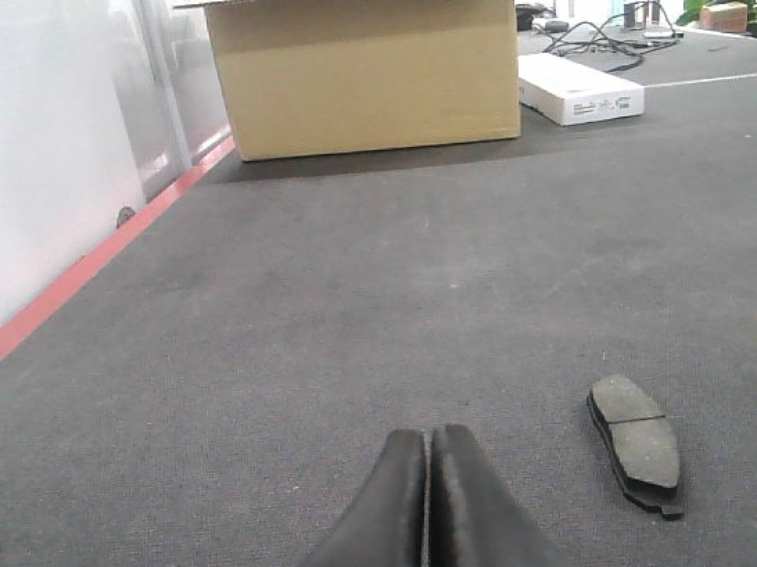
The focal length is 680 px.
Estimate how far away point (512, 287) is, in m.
0.576
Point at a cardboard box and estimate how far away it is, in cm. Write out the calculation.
Location: (322, 76)
Endpoints: (221, 80), (516, 80)
Apparent span = 516 - 221 = 295 px
Real span ~ 44.9 cm
Depth = focal length * real span / apparent span = 680 * 44.9 / 295 = 103.5 cm
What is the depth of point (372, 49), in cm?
102.2
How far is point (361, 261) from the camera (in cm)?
66.5
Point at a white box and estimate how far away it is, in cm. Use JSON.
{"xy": [571, 93], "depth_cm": 112.5}
